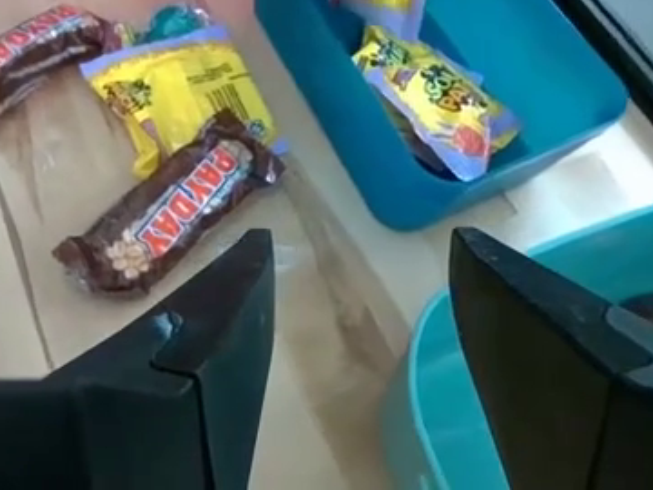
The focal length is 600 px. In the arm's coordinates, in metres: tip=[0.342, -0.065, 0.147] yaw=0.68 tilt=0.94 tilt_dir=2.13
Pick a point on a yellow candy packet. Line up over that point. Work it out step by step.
Yellow candy packet: at (169, 80)
Going straight down, the gripper lands at: (286, 413)
Offset right in the image ≈ -0.064 m
Offset up in the image ≈ 0.148 m
Image right, in the arm's axes = (cos(yaw), sin(yaw)) = (cos(0.68), sin(0.68)) = (0.778, 0.629)
Image up, in the arm's axes = (-sin(yaw), cos(yaw)) = (-0.629, 0.778)
Move = offset right × image right + offset up × image up = -0.064 × (0.778, 0.629) + 0.148 × (-0.629, 0.778) = (-0.143, 0.075) m
Target = tip + move = (0.342, -0.065) + (-0.143, 0.075) = (0.199, 0.010) m
Length of the move = √((-0.143)² + 0.075²) = 0.161 m
Lined up already (within 0.02 m)? 0.161 ≥ 0.02, so no
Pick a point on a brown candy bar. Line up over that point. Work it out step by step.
Brown candy bar: at (140, 236)
Going straight down, the gripper lands at: (286, 413)
Offset right in the image ≈ -0.064 m
Offset up in the image ≈ 0.061 m
Image right, in the arm's axes = (cos(yaw), sin(yaw)) = (cos(0.68), sin(0.68)) = (0.778, 0.629)
Image up, in the arm's axes = (-sin(yaw), cos(yaw)) = (-0.629, 0.778)
Move = offset right × image right + offset up × image up = -0.064 × (0.778, 0.629) + 0.061 × (-0.629, 0.778) = (-0.088, 0.007) m
Target = tip + move = (0.342, -0.065) + (-0.088, 0.007) = (0.254, -0.058) m
Length of the move = √((-0.088)² + 0.007²) = 0.088 m
Lined up already (within 0.02 m)? 0.088 ≥ 0.02, so no
